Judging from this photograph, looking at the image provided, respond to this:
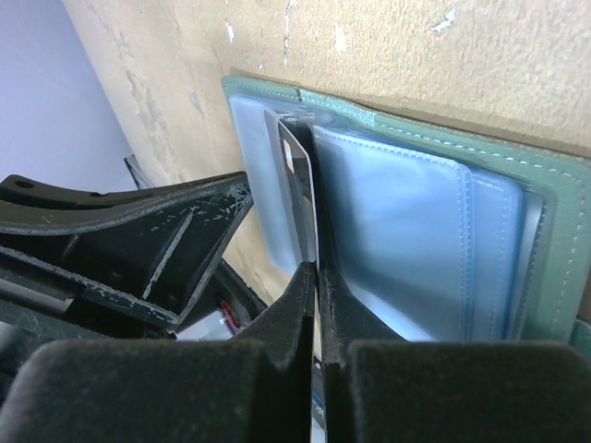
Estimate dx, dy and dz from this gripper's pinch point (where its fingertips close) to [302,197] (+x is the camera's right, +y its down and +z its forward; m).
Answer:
(-0.006, -0.027, 0.008)

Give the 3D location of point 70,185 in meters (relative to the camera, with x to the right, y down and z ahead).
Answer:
(-0.333, -0.053, 0.617)

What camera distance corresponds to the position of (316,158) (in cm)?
13.8

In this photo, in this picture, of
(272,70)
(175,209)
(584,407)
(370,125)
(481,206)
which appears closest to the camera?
(584,407)

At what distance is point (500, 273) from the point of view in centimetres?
9.4

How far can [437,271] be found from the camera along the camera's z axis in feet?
0.37

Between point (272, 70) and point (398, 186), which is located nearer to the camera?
point (398, 186)

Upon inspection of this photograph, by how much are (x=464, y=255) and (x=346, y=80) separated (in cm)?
6.2

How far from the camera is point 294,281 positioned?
0.392 feet

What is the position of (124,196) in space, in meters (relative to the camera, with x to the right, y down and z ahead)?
(-0.086, -0.013, 0.208)

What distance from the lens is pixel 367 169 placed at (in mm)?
118

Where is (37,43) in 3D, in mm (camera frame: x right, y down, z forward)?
(-315, -218, 512)

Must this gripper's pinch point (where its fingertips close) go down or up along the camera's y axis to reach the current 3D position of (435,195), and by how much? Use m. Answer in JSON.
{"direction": "up", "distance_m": 0.024}

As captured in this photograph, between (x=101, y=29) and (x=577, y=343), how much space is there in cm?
41.5

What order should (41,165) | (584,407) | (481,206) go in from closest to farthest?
(584,407), (481,206), (41,165)

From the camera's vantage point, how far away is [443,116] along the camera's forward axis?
0.10 meters

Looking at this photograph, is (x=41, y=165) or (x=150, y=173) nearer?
(x=150, y=173)

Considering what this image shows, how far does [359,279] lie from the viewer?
148mm

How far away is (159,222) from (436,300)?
0.14 m

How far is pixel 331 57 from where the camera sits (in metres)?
0.12

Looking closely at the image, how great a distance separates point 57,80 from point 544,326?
24.30 inches

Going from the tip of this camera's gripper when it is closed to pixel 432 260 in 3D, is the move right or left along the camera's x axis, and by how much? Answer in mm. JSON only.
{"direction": "right", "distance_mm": 30}

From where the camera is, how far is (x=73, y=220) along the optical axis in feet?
0.60

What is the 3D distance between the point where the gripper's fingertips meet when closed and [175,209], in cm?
8.5

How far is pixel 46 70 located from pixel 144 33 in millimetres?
350

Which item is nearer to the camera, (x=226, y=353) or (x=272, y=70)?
(x=226, y=353)
